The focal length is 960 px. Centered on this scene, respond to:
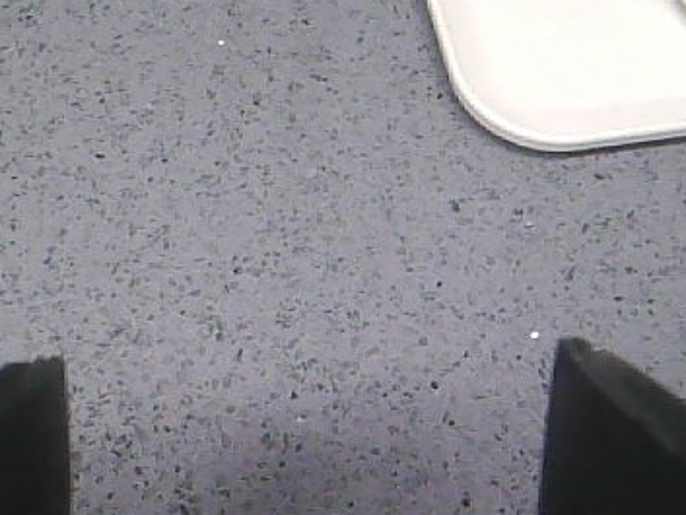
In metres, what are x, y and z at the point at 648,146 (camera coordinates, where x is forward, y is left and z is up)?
(0.322, -0.101, 0.037)

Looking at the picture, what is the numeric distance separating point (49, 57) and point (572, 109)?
17.6 cm

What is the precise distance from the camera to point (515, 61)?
0.33 m

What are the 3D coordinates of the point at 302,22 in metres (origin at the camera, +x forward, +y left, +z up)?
(0.330, 0.014, 0.082)

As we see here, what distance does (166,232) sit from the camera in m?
0.29

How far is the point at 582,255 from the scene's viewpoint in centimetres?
30.2

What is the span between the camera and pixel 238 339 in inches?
10.98

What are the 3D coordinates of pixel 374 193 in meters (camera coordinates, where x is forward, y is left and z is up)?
(0.304, -0.010, 0.020)

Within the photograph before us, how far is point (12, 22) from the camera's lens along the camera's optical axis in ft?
1.05

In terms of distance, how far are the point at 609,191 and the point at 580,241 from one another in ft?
0.07

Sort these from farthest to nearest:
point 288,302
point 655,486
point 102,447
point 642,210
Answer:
point 642,210 > point 288,302 > point 102,447 > point 655,486

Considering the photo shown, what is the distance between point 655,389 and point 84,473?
0.623 ft

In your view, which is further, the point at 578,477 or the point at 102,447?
the point at 102,447

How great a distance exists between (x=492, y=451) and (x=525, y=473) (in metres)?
0.01

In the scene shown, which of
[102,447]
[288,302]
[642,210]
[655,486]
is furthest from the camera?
[642,210]

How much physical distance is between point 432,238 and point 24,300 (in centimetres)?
12.4

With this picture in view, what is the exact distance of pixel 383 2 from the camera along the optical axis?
33.7cm

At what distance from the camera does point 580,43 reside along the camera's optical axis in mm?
336

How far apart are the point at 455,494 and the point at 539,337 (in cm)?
5.4

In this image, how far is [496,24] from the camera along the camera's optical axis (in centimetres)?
33.7

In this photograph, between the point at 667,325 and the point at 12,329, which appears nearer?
the point at 12,329

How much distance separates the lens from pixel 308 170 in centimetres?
30.5
